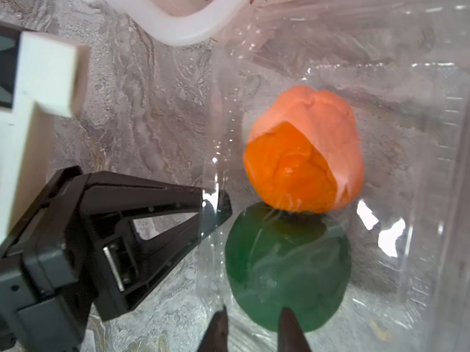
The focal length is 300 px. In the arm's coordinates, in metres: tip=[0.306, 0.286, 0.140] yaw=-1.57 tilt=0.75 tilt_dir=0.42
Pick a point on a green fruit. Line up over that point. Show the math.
Green fruit: pixel (288, 252)
Spot straight below the gripper: (287, 293)
Offset right in the picture ~ 0.001 m
Offset up in the picture ~ 0.018 m
Picture right, in the arm's axes = (cos(yaw), sin(yaw)) = (cos(-1.57), sin(-1.57)) = (0.001, -1.000)
Picture up, in the arm's axes = (-sin(yaw), cos(yaw)) = (1.000, 0.001)
Move = offset right * picture right + offset up * picture up = 0.001 * (0.001, -1.000) + 0.018 * (1.000, 0.001) = (0.018, -0.001) m
Goal = tip + move = (0.306, 0.286) + (0.018, -0.001) = (0.324, 0.285) m
Length of the move = sqrt(0.018**2 + (-0.001)**2) = 0.018 m
Already lined up (within 0.02 m)? 0.018 < 0.02, so yes
